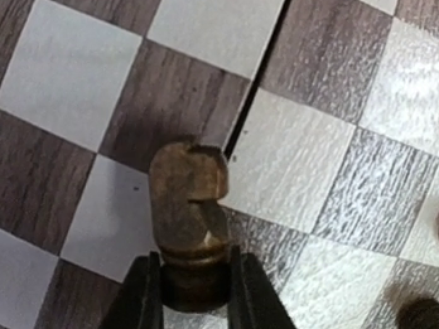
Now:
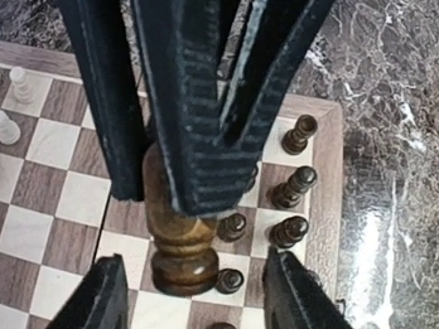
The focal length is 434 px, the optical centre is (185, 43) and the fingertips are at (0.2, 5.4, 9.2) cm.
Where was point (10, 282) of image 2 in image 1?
[23, 186]
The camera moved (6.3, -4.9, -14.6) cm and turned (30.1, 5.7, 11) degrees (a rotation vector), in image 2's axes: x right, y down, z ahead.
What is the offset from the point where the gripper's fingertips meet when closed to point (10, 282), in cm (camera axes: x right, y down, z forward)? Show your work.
Same point in image 1: (23, 186)
Lens distortion: too large to triangulate
Estimated depth ≈ 21.0 cm
Right of the camera ≈ -10.1 cm
Down from the camera ≈ 13.8 cm
From the fingertips = (right, down, depth) − fingertips = (-10.1, 13.8, 21.0) − (0.2, 5.4, 9.2) = (-10.3, 8.4, 11.8) cm
Between the fingers? no
